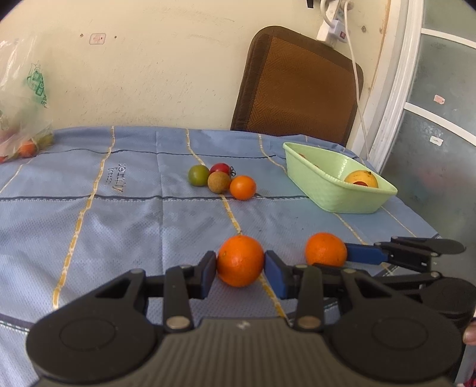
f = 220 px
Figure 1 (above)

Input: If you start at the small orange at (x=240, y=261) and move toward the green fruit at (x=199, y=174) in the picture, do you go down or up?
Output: up
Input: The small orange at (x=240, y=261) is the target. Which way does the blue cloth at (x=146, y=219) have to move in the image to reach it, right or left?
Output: right
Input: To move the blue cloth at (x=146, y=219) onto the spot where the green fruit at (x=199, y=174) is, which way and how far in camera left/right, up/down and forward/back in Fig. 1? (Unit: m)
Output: 0.038 metres right, then 0.052 metres up, then 0.072 metres forward
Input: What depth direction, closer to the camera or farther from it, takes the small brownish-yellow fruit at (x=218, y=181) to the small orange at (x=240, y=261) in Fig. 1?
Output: closer
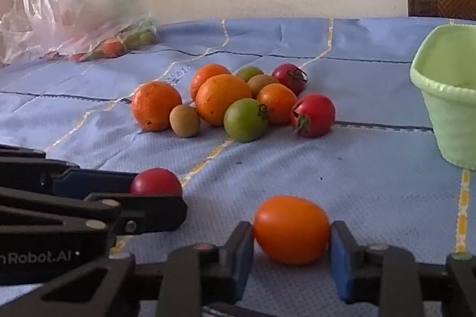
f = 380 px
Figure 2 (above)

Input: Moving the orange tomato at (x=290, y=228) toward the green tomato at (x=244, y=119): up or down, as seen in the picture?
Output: up
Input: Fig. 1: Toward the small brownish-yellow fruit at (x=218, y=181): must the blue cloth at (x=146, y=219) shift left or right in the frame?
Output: right
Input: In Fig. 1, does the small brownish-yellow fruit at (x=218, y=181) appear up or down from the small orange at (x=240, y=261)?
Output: up
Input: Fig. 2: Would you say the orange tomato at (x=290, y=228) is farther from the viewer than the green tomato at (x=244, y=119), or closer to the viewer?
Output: closer
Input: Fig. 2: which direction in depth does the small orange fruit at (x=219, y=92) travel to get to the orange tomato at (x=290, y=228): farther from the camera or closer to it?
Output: closer
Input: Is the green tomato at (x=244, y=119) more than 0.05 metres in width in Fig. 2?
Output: nope
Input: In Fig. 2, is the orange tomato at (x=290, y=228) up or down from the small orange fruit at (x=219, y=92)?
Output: down
